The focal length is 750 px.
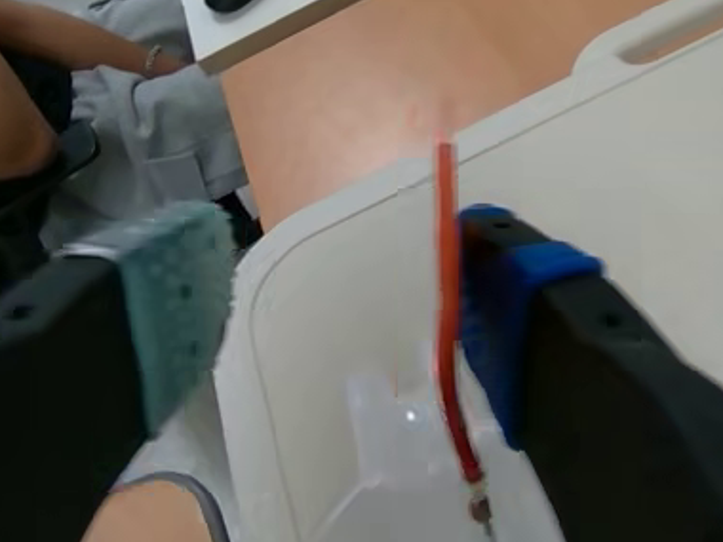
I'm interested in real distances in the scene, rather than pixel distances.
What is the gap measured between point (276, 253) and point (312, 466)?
0.329 feet

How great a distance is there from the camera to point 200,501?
0.531 metres

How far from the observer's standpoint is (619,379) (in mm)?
67

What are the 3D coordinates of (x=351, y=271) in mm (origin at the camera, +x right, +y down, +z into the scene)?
(-4, 0, 319)

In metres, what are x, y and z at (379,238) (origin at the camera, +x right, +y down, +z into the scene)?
(0.008, -0.014, 0.323)

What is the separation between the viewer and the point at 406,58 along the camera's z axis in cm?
70.1

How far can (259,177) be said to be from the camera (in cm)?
68.9

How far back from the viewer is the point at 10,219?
94.1 cm

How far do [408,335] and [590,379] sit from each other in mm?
224

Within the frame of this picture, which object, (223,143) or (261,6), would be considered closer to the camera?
(261,6)

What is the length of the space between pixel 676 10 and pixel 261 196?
16.30 inches

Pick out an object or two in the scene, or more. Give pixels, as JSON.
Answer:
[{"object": "handle", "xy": [449, 305]}]

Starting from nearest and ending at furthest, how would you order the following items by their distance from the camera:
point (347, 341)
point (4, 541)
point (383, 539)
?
point (4, 541), point (383, 539), point (347, 341)

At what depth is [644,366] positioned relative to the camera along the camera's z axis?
0.217 ft

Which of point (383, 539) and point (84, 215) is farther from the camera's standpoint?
point (84, 215)

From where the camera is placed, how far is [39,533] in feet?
0.255

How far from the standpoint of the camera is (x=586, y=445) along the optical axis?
0.074m
